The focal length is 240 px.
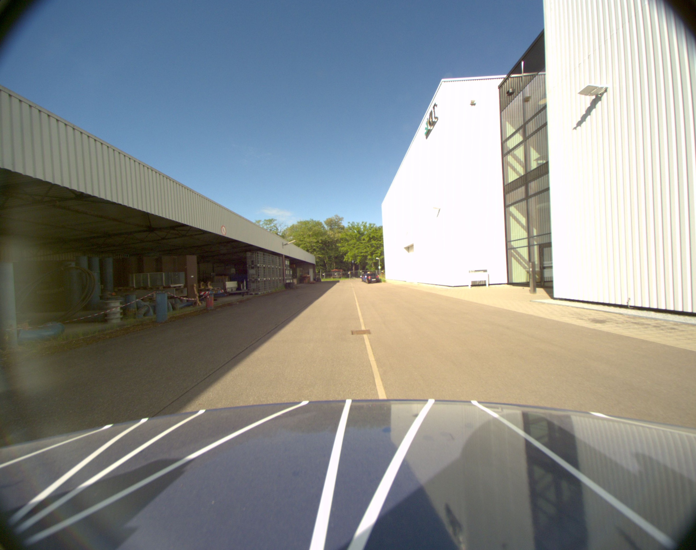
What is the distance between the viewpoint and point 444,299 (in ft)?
41.4

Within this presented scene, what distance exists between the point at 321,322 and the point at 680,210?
9237 mm

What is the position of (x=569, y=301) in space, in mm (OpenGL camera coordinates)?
(7190, -769, -7971)

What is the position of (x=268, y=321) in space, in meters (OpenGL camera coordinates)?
(-2.91, -1.56, -8.78)

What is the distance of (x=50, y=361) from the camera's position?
5026mm

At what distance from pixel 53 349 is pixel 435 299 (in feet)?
44.6

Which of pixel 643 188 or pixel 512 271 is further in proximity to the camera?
pixel 512 271

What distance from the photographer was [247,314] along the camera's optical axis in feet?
34.1

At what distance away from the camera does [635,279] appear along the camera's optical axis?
608 cm

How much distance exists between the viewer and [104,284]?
496 inches

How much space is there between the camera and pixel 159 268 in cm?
1270

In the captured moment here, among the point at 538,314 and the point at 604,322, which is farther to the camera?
the point at 538,314

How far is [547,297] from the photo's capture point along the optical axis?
10.9m

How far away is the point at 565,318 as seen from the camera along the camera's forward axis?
22.2 feet

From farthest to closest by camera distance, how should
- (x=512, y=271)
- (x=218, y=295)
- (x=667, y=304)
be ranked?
1. (x=512, y=271)
2. (x=218, y=295)
3. (x=667, y=304)

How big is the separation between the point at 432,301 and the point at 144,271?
48.6 feet

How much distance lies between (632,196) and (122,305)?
16.2m

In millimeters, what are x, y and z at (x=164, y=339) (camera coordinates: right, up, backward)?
(-4948, -1660, -6549)

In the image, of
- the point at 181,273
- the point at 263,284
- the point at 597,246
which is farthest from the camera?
the point at 263,284

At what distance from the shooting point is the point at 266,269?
69.4 feet

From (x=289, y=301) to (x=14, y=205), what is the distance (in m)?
12.3

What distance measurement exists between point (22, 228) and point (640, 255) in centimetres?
2537

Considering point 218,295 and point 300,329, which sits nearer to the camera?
point 300,329
